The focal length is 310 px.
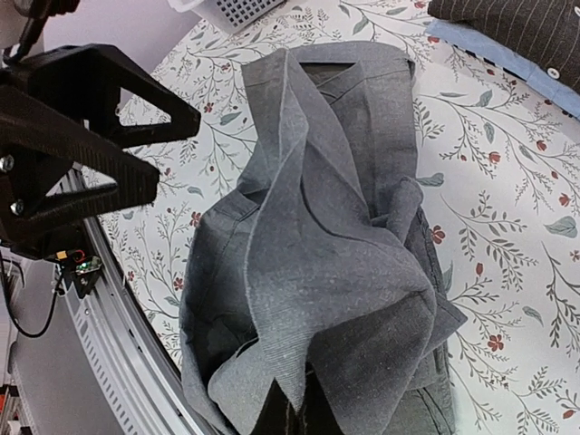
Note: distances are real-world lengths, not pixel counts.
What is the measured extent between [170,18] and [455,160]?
58.9 cm

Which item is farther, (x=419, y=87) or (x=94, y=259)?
(x=94, y=259)

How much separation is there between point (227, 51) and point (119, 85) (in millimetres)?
346

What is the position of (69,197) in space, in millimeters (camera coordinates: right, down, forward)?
(-91, -8, 104)

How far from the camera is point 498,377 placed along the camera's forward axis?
0.182 meters

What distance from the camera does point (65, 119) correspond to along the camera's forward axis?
0.286 ft

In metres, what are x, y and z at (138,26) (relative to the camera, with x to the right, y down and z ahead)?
(-0.304, -0.374, 0.480)

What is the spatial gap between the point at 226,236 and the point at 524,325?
261 millimetres

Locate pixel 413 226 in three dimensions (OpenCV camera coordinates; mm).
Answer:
(96, 8, 232)

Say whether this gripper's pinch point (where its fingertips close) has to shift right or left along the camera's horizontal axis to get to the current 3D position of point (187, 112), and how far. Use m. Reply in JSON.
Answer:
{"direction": "left", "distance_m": 0.057}

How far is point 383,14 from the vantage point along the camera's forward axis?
0.333 m

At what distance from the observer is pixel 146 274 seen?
35.5 cm

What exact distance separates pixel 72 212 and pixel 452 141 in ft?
0.951

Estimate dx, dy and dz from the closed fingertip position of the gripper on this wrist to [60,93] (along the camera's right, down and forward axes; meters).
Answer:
(-0.117, -0.114, 0.023)

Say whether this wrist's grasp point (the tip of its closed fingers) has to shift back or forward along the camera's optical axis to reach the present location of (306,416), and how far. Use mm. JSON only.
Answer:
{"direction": "back", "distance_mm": 31}

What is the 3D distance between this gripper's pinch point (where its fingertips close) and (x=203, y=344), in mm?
181

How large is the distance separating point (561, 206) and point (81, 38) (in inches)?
29.02

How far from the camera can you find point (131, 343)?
33.4 centimetres

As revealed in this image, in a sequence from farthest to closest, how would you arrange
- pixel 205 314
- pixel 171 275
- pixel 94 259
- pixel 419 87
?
pixel 94 259, pixel 171 275, pixel 419 87, pixel 205 314

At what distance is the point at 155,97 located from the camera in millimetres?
146

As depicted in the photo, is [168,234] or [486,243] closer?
[486,243]

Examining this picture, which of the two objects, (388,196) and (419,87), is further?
(419,87)

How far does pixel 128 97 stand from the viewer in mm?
526

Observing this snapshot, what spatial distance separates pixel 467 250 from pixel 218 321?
21.9 centimetres

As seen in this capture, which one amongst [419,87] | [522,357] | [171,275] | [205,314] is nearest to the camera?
[522,357]

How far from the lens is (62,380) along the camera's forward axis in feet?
1.233

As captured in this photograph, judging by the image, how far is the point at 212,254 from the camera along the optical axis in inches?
10.29
